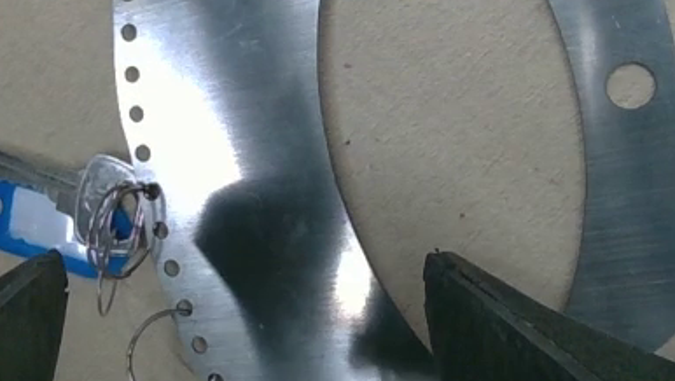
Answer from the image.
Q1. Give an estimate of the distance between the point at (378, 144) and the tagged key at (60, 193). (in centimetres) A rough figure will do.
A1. 9cm.

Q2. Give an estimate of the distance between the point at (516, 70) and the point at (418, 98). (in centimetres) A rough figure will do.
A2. 2cm.

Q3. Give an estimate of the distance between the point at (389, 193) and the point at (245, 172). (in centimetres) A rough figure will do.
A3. 3cm.

